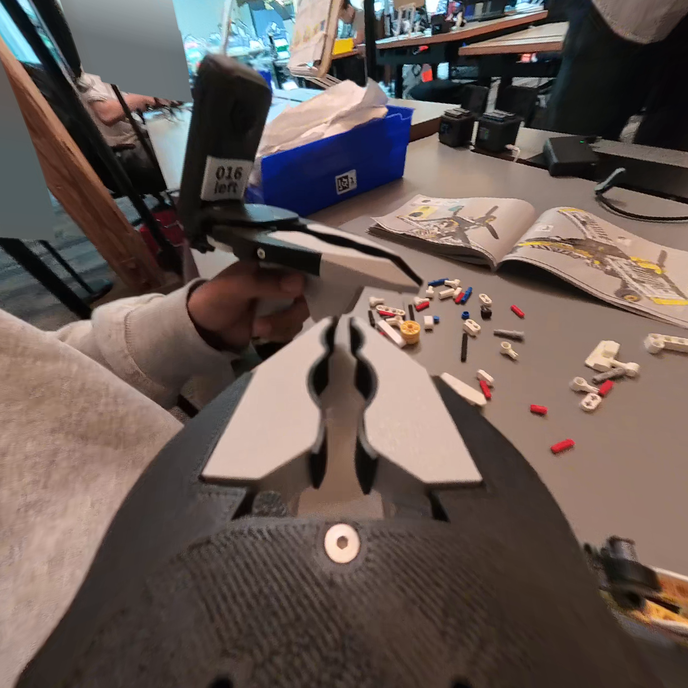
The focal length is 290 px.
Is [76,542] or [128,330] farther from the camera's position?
[128,330]

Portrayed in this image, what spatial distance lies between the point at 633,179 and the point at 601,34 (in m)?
0.31

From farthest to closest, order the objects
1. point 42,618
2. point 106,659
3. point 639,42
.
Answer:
point 639,42, point 42,618, point 106,659

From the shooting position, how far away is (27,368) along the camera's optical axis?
0.18m

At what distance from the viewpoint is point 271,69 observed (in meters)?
4.01

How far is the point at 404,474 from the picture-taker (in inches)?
2.59

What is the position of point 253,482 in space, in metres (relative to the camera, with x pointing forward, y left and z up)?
(0.063, 0.020, -0.030)

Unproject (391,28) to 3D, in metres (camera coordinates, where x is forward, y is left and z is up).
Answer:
(3.289, -0.537, 3.591)

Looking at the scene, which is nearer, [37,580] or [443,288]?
[37,580]

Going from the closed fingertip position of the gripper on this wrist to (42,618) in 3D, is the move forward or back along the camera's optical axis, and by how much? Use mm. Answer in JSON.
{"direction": "back", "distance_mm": 32}

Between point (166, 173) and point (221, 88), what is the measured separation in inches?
26.54

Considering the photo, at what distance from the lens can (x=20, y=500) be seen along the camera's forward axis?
14.1 cm

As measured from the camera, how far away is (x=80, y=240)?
2.48 metres

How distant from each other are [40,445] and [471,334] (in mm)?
313

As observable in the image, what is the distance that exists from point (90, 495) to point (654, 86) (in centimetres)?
97.0

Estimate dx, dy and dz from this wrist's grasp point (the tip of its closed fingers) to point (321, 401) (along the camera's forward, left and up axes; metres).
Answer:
(0.092, 0.019, -0.063)

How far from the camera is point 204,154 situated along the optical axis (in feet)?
0.61

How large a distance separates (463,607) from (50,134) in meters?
1.91

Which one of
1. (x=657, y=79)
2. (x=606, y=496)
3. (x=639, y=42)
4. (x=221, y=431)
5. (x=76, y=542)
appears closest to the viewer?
(x=221, y=431)

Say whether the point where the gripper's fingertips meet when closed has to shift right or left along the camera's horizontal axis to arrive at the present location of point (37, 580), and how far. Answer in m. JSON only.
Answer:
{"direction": "left", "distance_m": 0.135}

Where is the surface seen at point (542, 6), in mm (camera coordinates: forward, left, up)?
(2537, -1746, 2962)

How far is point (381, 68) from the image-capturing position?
3.49 meters

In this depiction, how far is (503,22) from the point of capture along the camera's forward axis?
1774 millimetres

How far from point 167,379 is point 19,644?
167 millimetres

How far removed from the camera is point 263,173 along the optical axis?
0.41 metres

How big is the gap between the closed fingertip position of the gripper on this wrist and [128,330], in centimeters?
19.2

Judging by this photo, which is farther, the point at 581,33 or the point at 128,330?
the point at 581,33
